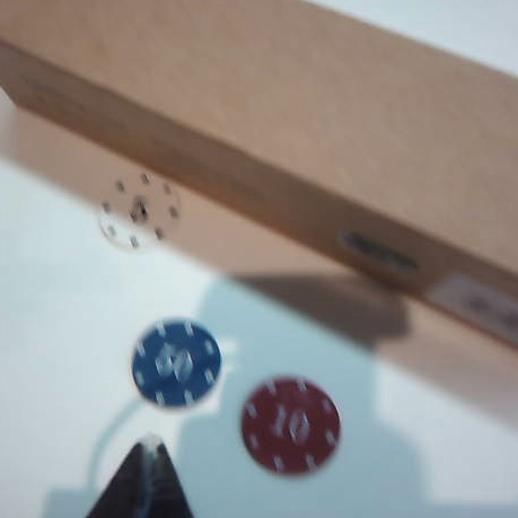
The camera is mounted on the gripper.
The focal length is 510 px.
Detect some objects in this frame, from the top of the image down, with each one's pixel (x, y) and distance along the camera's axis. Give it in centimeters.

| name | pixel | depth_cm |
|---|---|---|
| blue poker chip | [176, 363] | 22.1 |
| red poker chip | [290, 426] | 20.8 |

